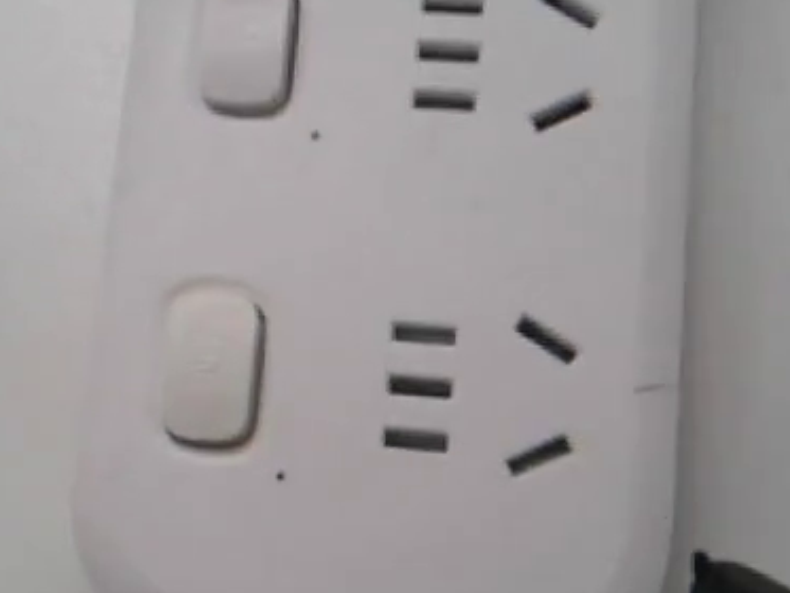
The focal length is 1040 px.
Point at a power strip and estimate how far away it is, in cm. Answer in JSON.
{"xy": [382, 435], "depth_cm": 12.3}
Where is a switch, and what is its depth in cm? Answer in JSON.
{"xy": [248, 5], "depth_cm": 13.5}
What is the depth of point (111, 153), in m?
0.162
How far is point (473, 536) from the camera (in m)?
0.119
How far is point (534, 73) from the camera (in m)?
0.129
